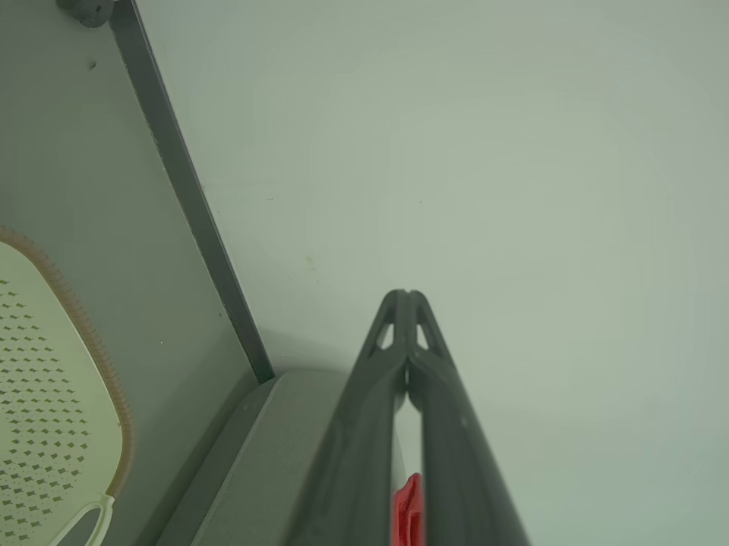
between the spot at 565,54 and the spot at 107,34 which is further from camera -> spot at 107,34
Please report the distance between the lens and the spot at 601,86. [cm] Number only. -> 45.9
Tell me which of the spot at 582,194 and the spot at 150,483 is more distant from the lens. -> spot at 150,483
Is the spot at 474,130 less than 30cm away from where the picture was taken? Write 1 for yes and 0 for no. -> 0
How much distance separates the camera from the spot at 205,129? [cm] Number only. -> 60.8
